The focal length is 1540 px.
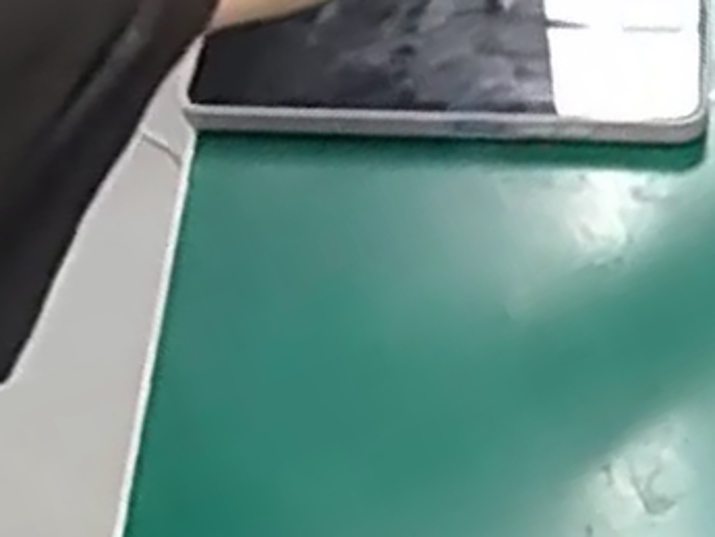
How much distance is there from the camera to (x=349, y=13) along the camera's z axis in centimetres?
51.2

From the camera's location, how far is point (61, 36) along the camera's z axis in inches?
10.96

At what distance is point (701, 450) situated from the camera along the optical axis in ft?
1.876

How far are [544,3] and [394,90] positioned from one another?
0.065m

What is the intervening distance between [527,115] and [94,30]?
0.720 feet

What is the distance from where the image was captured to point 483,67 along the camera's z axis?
494 millimetres

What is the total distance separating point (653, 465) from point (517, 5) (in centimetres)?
18.2

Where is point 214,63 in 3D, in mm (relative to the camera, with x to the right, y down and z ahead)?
(-46, -66, 502)

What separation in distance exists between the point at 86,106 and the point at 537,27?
0.809 ft

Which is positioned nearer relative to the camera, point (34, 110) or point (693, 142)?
point (34, 110)

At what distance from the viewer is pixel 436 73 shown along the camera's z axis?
494 millimetres

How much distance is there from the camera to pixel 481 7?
51.4 centimetres

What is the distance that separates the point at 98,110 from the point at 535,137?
0.212m

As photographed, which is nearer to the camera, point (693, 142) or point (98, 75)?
point (98, 75)

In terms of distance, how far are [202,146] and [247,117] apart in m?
0.019

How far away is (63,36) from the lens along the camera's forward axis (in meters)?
0.279

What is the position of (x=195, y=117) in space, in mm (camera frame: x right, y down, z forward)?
(-52, -49, 500)

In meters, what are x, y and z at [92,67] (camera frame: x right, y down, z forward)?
(-0.048, -0.037, 0.286)

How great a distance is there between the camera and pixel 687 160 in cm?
47.4

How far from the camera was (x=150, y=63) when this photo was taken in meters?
0.302
